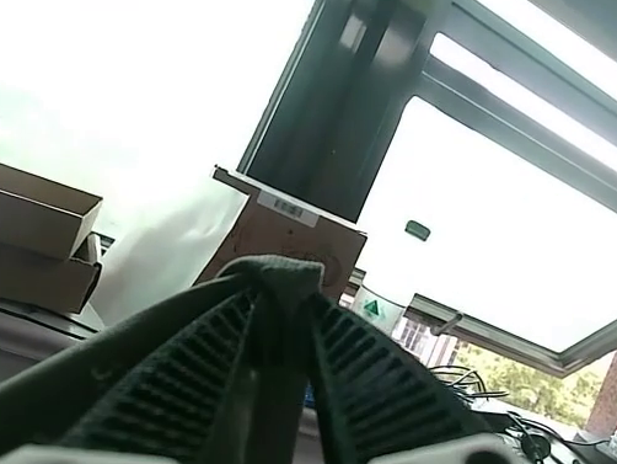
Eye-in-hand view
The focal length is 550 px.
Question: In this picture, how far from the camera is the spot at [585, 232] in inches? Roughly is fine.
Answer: 45 inches

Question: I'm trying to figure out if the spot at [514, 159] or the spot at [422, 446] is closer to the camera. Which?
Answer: the spot at [422, 446]

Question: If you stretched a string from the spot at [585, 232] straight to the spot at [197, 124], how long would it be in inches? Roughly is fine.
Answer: 32 inches

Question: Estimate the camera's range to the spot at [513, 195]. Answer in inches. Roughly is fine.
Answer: 42 inches

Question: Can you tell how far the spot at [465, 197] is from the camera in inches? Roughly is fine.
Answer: 42 inches

